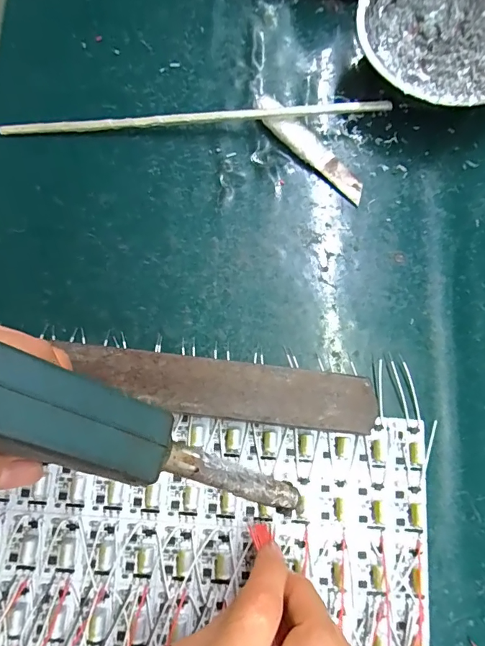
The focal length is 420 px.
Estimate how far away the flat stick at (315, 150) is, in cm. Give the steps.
Edges: (256, 101), (361, 195)
Physical size ≈ 10.0 cm
Size in pixels = √((361 - 256)² + (195 - 101)²) = 141 px
Depth = focal length · physical size / size in pixels = 420 · 10.0 / 141 = 29.8 cm
